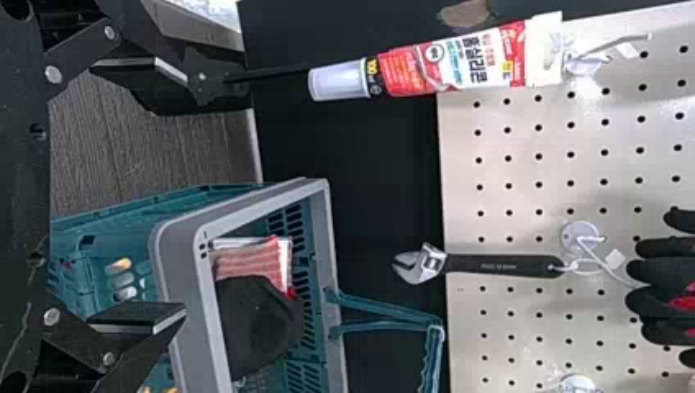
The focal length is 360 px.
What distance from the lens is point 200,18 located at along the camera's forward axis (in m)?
0.42

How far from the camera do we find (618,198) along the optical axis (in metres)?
0.35

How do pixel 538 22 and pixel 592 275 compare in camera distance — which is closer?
pixel 538 22

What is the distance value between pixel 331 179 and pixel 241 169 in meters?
0.12

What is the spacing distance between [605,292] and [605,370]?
87 mm

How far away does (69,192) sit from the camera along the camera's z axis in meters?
0.26

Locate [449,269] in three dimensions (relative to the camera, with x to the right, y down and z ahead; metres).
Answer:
(0.095, 0.069, 0.330)

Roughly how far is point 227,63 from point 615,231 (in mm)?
482

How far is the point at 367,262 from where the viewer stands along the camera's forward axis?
499 millimetres

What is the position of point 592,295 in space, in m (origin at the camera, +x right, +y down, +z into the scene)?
(0.263, 0.108, 0.378)

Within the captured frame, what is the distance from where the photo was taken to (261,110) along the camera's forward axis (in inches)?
19.95

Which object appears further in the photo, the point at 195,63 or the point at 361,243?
the point at 361,243

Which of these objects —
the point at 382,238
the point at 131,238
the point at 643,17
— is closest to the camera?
the point at 131,238

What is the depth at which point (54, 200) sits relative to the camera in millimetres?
254

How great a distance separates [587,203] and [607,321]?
0.13m

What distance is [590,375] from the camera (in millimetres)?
383

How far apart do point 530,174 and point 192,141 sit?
36.7 centimetres

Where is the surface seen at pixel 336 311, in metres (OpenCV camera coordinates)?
(-0.012, 0.127, 0.386)

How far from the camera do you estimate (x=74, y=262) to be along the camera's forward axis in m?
0.20

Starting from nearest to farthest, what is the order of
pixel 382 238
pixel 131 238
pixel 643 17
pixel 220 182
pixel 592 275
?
pixel 131 238 → pixel 643 17 → pixel 592 275 → pixel 220 182 → pixel 382 238

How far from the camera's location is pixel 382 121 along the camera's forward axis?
45.6 centimetres

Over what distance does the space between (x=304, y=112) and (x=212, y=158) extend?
138 millimetres

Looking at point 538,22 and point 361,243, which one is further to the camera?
point 361,243
